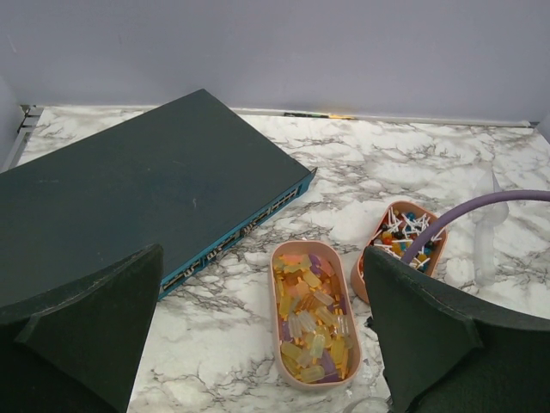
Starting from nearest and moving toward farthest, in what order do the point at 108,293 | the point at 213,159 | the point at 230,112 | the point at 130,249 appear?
the point at 108,293
the point at 130,249
the point at 213,159
the point at 230,112

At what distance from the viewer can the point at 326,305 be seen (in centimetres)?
44.6

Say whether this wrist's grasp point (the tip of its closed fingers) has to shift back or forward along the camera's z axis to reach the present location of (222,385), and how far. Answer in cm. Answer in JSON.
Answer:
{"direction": "forward", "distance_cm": 24.9}

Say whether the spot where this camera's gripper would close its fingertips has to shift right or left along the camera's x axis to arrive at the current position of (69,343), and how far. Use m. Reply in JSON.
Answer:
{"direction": "left", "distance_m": 0.044}

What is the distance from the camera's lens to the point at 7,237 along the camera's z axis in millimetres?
422

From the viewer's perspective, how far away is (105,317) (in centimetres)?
9.9

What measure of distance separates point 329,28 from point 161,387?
0.62 m

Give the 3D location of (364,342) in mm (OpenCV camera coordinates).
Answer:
(117, 177, 452)

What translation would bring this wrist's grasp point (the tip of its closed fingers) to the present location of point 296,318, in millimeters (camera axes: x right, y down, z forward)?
(30, 118, 279)

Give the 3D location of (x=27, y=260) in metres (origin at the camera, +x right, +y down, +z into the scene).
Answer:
(-0.308, 0.061, 0.409)

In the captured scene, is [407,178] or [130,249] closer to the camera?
[130,249]

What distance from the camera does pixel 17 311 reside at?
3.04 inches

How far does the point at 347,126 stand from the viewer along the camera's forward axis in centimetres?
73.0

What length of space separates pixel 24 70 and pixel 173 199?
400mm

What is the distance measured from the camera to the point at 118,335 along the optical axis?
0.349 feet

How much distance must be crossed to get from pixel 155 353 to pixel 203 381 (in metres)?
0.07

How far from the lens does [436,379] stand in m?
0.08

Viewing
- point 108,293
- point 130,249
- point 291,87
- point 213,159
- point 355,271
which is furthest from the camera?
point 291,87

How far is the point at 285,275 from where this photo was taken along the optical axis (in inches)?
18.20

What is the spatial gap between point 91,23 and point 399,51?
56.1 centimetres

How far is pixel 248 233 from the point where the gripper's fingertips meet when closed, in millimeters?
379

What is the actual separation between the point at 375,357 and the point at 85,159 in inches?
20.08

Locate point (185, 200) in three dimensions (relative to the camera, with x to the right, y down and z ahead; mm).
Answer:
(-137, -16, 497)

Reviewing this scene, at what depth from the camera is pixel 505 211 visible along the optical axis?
1.914 ft

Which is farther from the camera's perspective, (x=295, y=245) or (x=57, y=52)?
(x=57, y=52)

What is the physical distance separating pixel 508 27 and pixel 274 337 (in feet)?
2.37

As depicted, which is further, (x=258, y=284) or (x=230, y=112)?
(x=230, y=112)
